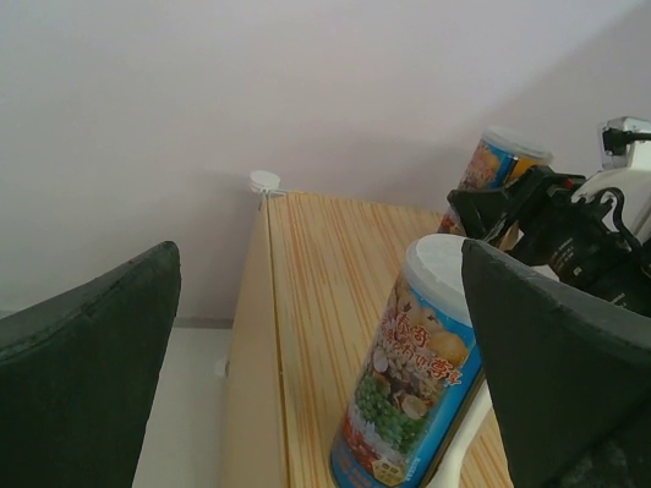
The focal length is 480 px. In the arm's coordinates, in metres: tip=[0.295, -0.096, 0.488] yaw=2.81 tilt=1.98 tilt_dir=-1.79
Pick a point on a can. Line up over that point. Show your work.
Can: at (422, 365)
Going straight down, the gripper lands: below the image
Error right in the image ≈ 0.060 m
Error up in the image ≈ 0.027 m
Image right, in the arm's axes = (cos(yaw), sin(yaw)) = (cos(2.81), sin(2.81)) = (-0.946, 0.326)
Image up, in the arm's axes = (-sin(yaw), cos(yaw)) = (-0.326, -0.946)
Move = error right × image right + error up × image up = 0.060 × (-0.946, 0.326) + 0.027 × (-0.326, -0.946) = (-0.066, -0.006) m
New position = tip + move = (0.295, -0.096) + (-0.066, -0.006) = (0.229, -0.102) m
Length of the move = √((-0.066)² + (-0.006)²) = 0.066 m
Lined up before moving (within 0.02 m)? 0.066 ≥ 0.02, so no
